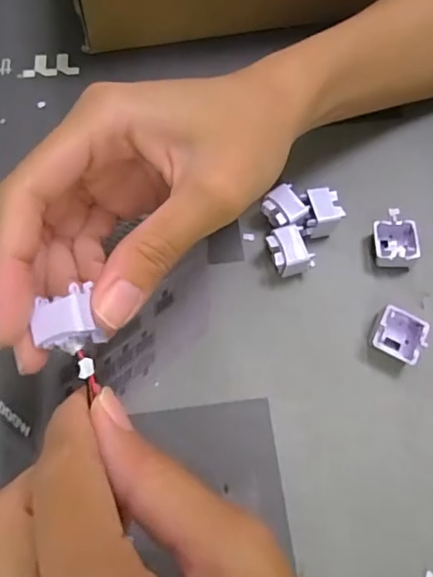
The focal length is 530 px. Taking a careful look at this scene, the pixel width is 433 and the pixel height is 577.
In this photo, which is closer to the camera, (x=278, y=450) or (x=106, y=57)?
(x=278, y=450)

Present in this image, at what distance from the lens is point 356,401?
25.9cm

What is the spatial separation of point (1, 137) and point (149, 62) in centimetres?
10.3

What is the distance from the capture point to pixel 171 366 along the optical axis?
25.8 cm

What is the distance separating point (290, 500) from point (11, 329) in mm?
141

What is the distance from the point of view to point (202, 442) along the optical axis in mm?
253

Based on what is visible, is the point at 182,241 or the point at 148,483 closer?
the point at 148,483

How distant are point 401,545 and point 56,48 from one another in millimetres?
309

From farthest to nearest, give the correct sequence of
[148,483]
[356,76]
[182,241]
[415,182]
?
[415,182]
[356,76]
[182,241]
[148,483]

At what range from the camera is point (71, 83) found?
300mm

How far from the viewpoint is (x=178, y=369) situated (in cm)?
25.9

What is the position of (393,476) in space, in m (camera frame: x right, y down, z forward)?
(0.074, 0.073, 0.252)

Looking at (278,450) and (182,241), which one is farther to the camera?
(278,450)

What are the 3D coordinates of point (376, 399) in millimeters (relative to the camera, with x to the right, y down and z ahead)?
(71, 45, 259)

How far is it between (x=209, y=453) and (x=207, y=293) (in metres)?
0.069

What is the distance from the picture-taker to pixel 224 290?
0.270 meters

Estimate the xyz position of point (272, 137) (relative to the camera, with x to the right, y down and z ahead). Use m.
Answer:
(0.021, -0.058, 0.194)

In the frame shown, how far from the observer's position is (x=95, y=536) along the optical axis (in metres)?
0.131

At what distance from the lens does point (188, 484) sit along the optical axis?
0.529ft

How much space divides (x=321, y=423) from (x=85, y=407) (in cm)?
12.1

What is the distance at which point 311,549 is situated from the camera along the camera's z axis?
24.3 cm

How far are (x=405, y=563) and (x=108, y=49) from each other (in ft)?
0.962

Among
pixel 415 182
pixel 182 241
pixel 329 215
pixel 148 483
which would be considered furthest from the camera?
pixel 415 182
